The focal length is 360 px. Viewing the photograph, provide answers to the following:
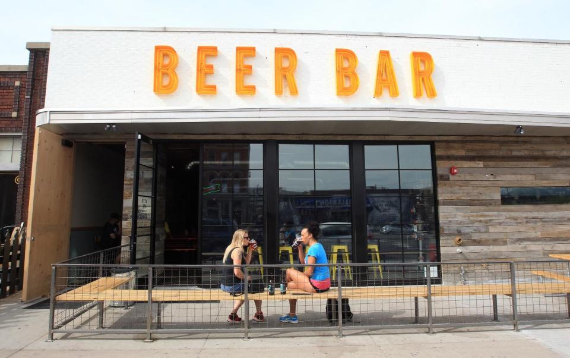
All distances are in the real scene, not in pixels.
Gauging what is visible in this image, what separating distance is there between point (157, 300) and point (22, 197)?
6651 millimetres

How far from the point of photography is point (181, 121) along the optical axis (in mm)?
6977

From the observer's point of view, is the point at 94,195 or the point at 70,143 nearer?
the point at 70,143

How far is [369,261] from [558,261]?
11.8 feet

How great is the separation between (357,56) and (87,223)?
8179mm

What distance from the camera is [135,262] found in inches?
277

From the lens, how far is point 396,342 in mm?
4785

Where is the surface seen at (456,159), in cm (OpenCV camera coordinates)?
(402, -45, 835)

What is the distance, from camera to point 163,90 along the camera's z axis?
7.52 meters

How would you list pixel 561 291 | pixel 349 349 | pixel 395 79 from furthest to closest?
1. pixel 395 79
2. pixel 561 291
3. pixel 349 349

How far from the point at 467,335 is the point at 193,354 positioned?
3801mm

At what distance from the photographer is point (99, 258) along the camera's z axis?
7438mm

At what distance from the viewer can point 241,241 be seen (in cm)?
557

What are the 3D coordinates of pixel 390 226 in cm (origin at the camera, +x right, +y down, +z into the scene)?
(243, 108, 816)

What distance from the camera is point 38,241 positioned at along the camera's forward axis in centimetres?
720

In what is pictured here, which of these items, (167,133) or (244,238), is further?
(167,133)

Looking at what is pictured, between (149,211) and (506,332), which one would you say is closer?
(506,332)

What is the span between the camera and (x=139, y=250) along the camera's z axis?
768cm

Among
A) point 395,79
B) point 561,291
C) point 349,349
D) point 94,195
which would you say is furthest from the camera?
point 94,195

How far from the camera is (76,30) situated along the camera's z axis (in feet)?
25.5

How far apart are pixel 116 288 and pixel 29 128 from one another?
617 centimetres

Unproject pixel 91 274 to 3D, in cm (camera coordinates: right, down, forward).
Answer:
(-376, 185, 691)

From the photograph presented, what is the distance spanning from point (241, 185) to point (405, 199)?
12.4ft
